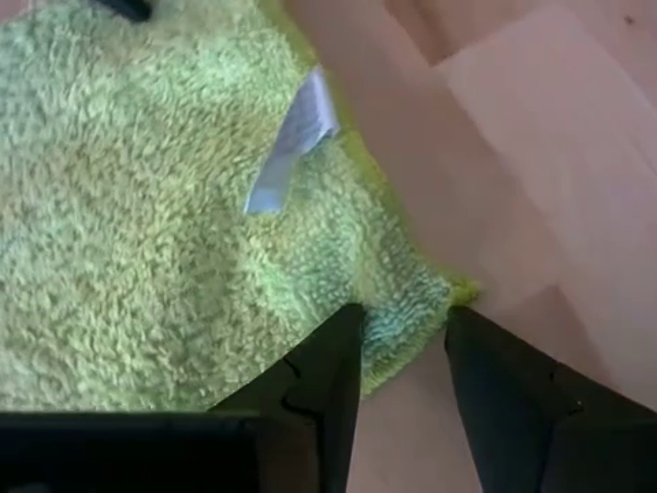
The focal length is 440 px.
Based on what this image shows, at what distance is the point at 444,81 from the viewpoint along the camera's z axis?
11.3cm

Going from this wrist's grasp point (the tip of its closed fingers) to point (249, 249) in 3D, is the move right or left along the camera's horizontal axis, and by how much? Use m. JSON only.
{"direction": "left", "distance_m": 0.041}

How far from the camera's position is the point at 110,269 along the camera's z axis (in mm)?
121

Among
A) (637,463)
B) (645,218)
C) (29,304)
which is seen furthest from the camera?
(29,304)

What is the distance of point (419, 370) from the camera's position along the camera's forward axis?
0.330 feet

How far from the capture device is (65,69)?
0.137m

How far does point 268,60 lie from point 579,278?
0.098 meters

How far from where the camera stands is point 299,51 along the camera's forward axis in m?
0.122

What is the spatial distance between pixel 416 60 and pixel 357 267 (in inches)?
2.25

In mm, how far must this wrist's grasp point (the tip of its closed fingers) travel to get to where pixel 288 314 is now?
31

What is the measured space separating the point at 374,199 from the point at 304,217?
0.019 meters

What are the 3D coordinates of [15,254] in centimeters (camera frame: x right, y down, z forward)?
(-8.3, 0.2, 12.7)

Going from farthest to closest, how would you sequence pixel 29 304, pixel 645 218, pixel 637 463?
1. pixel 29 304
2. pixel 645 218
3. pixel 637 463

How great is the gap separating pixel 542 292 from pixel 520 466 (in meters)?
0.044

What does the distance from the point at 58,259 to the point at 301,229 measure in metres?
0.066

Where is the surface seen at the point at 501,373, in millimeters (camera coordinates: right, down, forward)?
(29, 21, 72)

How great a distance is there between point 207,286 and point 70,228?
43mm

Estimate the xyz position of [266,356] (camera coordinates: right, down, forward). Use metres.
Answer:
(-0.015, 0.027, 0.110)

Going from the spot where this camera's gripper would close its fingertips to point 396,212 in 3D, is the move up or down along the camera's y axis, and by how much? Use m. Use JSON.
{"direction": "up", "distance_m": 0.028}

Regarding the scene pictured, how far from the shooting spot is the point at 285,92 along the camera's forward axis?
12.1cm

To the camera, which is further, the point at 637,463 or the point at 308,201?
the point at 308,201

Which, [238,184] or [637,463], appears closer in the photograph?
[637,463]

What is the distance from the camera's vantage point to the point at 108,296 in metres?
0.119

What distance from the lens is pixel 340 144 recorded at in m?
0.114

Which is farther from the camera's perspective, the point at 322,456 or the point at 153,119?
the point at 153,119

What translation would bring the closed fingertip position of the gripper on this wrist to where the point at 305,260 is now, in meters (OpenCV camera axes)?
(-0.027, -0.016, 0.004)

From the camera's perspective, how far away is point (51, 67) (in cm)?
13.8
